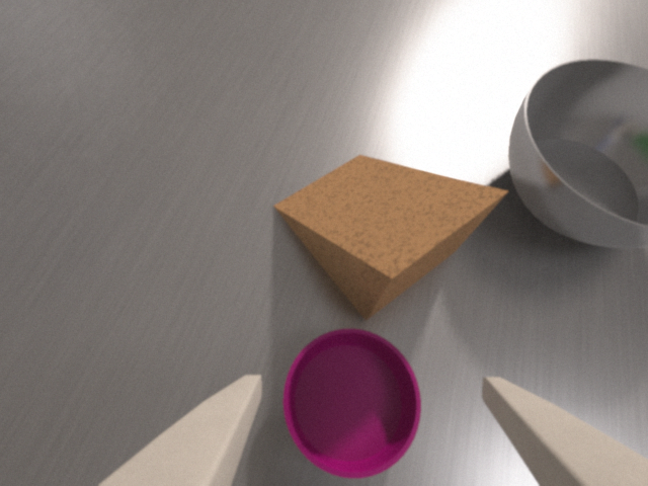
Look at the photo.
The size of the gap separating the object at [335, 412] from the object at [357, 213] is 1.0 centimeters.
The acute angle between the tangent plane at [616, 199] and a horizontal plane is 0°.
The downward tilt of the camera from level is 64°.
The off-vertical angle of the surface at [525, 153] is 5°.
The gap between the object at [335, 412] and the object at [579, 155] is 10.3 centimeters.
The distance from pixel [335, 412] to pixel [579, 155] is 21.3 centimeters.
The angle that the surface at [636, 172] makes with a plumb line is 39°.
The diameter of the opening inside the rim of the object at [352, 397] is 5.3 centimeters.
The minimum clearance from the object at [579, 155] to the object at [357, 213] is 3.3 centimeters.
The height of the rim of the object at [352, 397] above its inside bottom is 1.5 centimeters.
